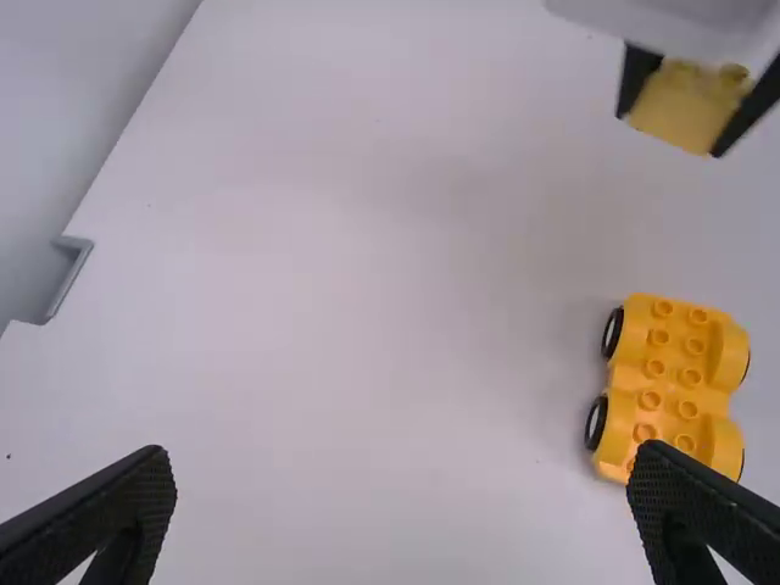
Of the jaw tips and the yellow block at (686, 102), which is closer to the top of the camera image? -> the yellow block at (686, 102)
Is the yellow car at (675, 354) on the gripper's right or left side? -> right
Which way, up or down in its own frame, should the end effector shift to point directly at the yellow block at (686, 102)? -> up
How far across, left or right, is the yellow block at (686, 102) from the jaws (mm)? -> right by 103 mm
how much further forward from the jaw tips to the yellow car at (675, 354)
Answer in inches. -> about 4.9 in
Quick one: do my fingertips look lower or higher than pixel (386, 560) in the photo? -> higher
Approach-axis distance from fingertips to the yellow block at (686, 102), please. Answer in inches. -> about 4.5 in
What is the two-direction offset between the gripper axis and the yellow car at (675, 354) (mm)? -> right by 134 mm, down by 54 mm
